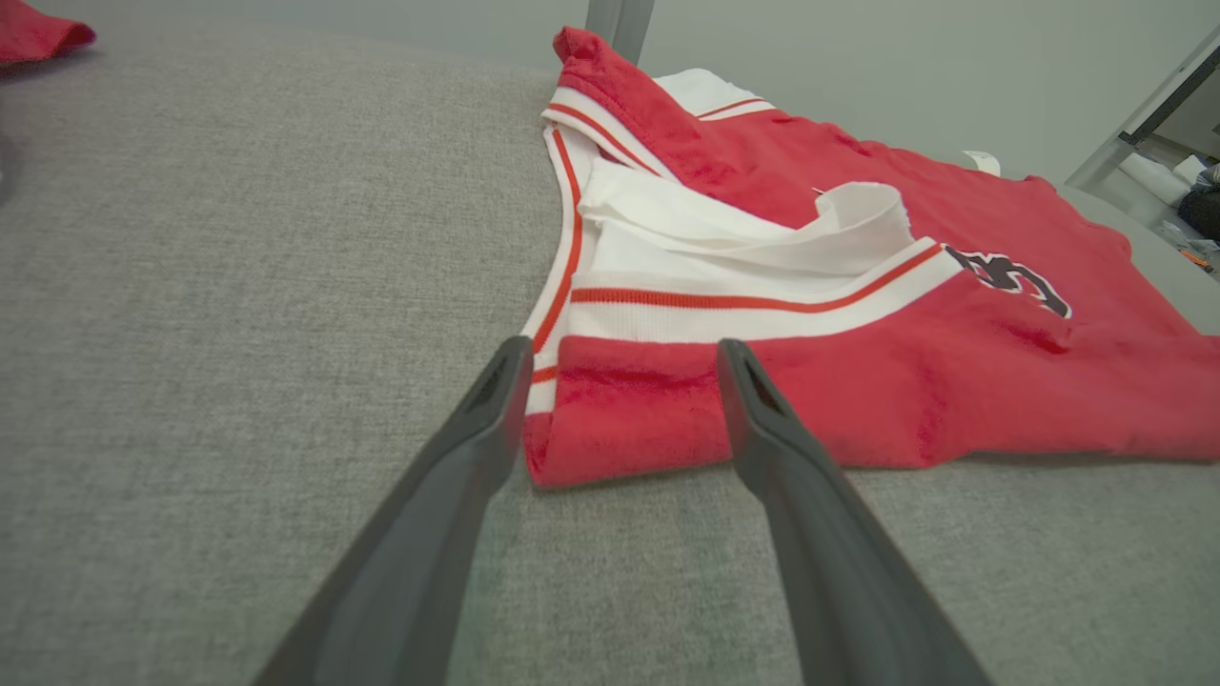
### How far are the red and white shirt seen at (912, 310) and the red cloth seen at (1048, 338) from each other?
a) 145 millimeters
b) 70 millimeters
b

